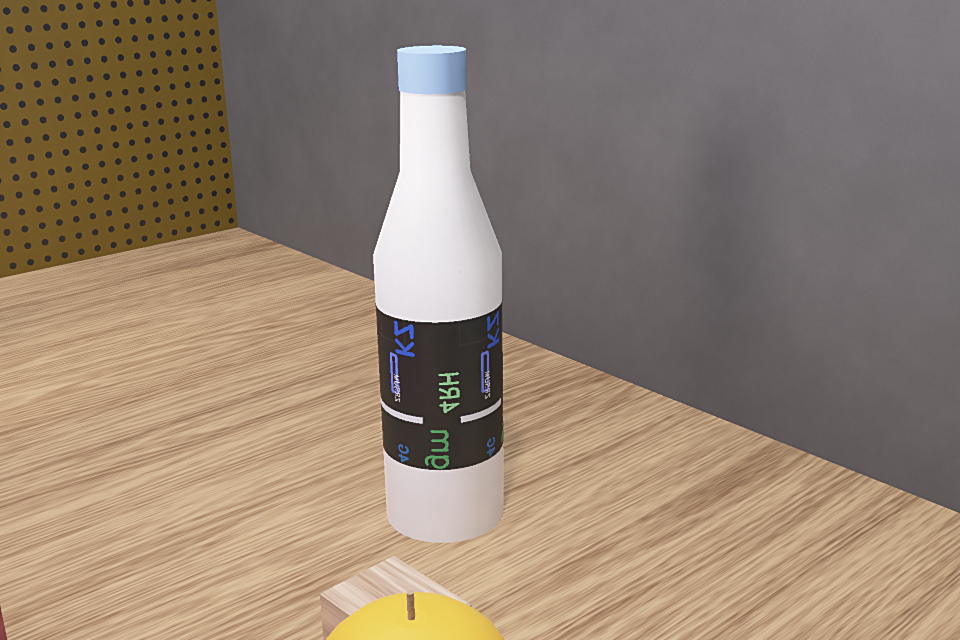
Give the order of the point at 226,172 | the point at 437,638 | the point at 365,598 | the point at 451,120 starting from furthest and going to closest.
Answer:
the point at 226,172 > the point at 451,120 > the point at 365,598 > the point at 437,638

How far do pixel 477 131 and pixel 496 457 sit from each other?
0.991 ft

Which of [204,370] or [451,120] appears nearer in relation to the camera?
[451,120]

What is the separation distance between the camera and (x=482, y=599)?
47.3 centimetres

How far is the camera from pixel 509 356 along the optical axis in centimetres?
73.5

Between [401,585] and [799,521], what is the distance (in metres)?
0.212

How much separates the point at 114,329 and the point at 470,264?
0.422 meters

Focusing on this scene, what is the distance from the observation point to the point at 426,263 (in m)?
0.468

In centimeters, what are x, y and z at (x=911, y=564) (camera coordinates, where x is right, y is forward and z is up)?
(20.1, 49.4, -11.4)

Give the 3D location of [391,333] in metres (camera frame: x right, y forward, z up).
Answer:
(-0.041, 0.487, -0.006)

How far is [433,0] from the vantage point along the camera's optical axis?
2.447ft

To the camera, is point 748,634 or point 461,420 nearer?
point 748,634

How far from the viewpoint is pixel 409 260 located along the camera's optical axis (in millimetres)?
470

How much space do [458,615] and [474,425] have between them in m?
0.153

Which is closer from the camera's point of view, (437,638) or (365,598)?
(437,638)

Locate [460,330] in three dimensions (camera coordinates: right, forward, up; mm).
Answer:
(-9, 479, -5)

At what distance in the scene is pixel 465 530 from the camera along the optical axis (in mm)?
517

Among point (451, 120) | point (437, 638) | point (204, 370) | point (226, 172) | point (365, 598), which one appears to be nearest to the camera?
point (437, 638)

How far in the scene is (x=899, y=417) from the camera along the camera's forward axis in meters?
0.548

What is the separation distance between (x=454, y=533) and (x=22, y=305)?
499 millimetres

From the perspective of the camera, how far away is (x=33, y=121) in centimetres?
89.9

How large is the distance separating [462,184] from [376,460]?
0.635 feet

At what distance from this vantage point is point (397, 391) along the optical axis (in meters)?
0.496
